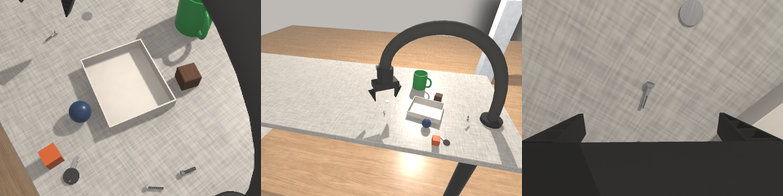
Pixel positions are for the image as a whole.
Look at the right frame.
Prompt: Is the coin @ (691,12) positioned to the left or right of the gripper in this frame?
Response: Right, I think.

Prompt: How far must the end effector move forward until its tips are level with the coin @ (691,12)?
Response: Something like 78 mm.

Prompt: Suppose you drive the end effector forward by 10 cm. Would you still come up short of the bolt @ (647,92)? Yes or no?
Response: no

